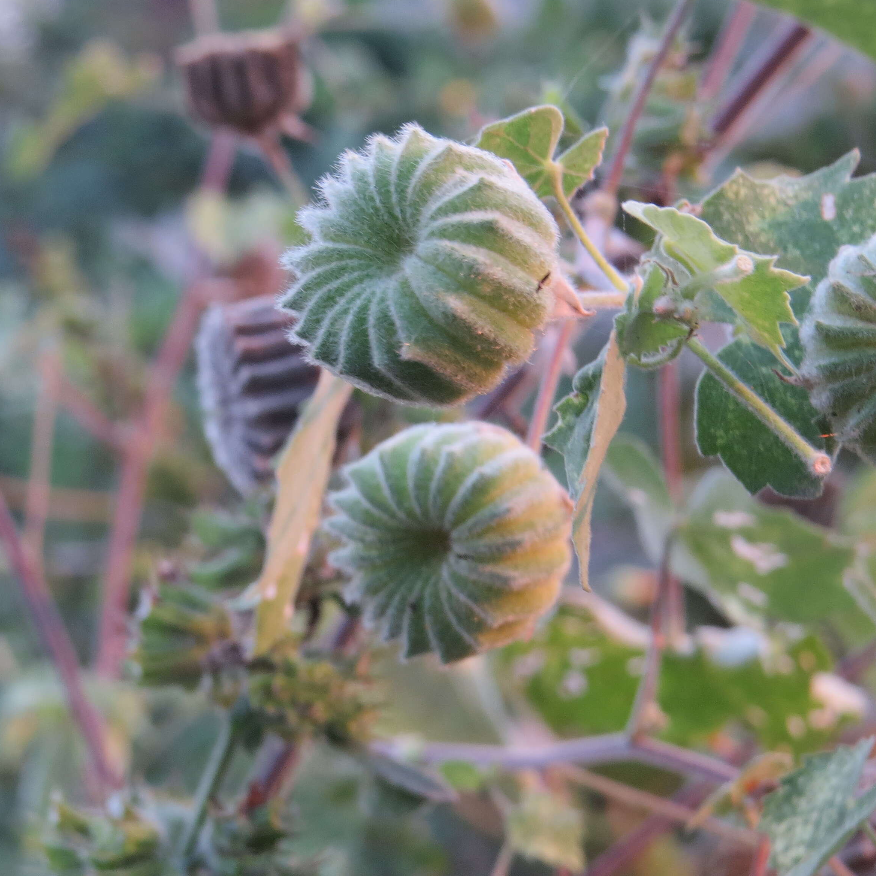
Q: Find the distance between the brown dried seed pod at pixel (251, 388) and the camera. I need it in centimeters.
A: Roughly 12.6 cm from the viewpoint.
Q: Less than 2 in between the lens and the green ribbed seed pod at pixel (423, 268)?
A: No.
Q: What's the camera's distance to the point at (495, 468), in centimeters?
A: Roughly 10.4 cm from the viewpoint.
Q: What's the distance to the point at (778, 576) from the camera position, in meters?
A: I'd say 0.138 m.
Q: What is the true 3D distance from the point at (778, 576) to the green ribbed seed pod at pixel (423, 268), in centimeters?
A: Approximately 5.7 cm.
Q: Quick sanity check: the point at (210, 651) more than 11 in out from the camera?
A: No.
